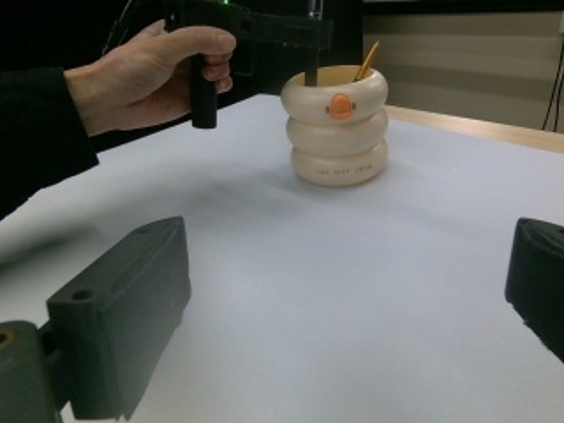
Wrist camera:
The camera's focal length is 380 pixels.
**Tell me: pixel (480, 279) or pixel (51, 252), which is nearer the camera?**
pixel (480, 279)

**Would pixel (473, 265) be farther from the viewpoint than pixel (13, 242)?**
no

**Tell me which of pixel (138, 381) and pixel (395, 175) is more distant from the lens.**
pixel (395, 175)

**distance from camera to pixel (228, 25)?**
30.4 centimeters

**So how far is pixel (228, 25) from pixel (138, 381)?**
29.1 centimeters

**What is the true 3D distance from pixel (13, 242) to pixel (473, 265)?**
41.7 centimeters

**Based on this photo, what's the distance between pixel (395, 175) and pixel (480, 279)?**
16.1 centimeters

